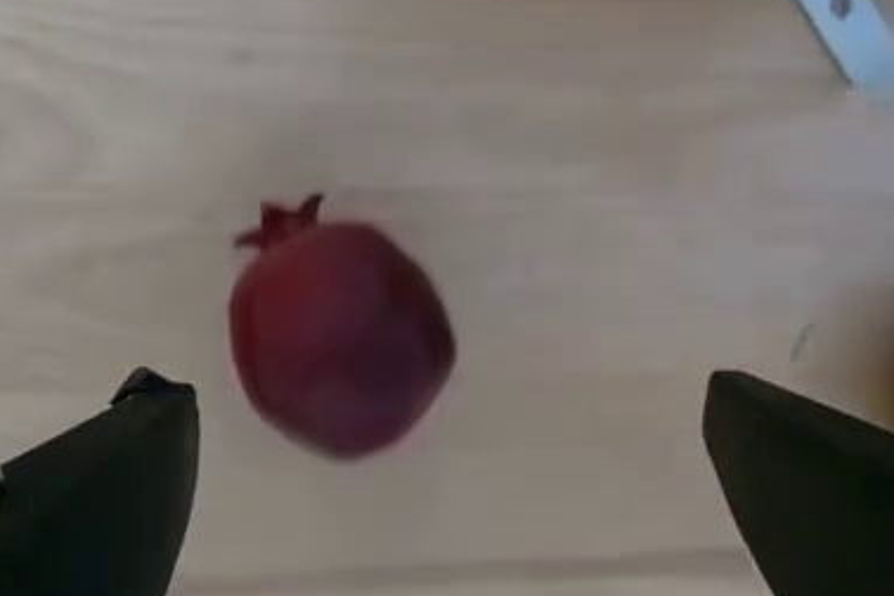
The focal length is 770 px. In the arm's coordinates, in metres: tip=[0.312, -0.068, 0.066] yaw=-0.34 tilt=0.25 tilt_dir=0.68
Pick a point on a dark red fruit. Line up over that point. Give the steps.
Dark red fruit: at (341, 337)
Spot straight below the gripper: (403, 335)
Gap right in the picture ≈ -0.012 m
Gap up in the picture ≈ 0.001 m
Picture right, in the arm's axes = (cos(yaw), sin(yaw)) = (cos(-0.34), sin(-0.34)) = (0.943, -0.333)
Picture up, in the arm's axes = (-sin(yaw), cos(yaw)) = (0.333, 0.943)
Move = gap right × picture right + gap up × picture up = -0.012 × (0.943, -0.333) + 0.001 × (0.333, 0.943) = (-0.011, 0.005) m
Target = tip + move = (0.312, -0.068) + (-0.011, 0.005) = (0.301, -0.063) m
Length of the move = √((-0.011)² + 0.005²) = 0.012 m
Already lined up (within 0.02 m)? 0.012 < 0.02, so yes
